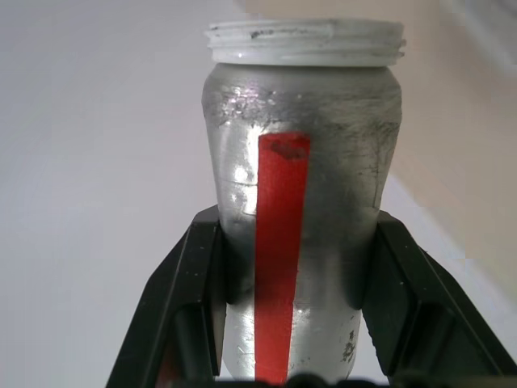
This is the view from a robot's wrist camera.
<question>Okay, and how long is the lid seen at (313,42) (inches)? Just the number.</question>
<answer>1.5</answer>
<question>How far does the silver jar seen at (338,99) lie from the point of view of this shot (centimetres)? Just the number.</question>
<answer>5.9</answer>
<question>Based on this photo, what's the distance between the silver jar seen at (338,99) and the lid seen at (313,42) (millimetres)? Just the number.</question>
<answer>11</answer>
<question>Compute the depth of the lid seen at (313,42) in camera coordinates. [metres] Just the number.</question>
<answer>0.056</answer>
